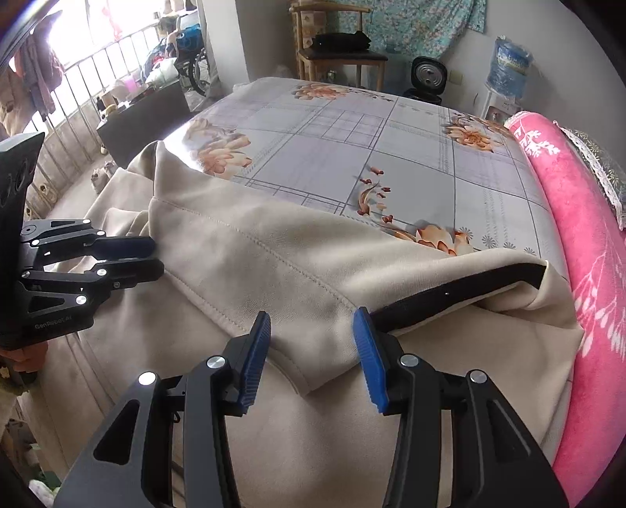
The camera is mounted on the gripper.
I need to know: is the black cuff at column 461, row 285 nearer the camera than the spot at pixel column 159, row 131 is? yes
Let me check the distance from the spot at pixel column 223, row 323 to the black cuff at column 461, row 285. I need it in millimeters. Looks like 135 mm.
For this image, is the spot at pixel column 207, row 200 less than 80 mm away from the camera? no
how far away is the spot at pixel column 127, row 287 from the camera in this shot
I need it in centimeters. Somewhere near 12.6 cm.
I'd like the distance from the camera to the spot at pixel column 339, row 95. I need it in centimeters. The camera is 35.6 cm from the spot at pixel column 339, row 95.
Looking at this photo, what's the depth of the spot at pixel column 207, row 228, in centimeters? About 15.8 cm.
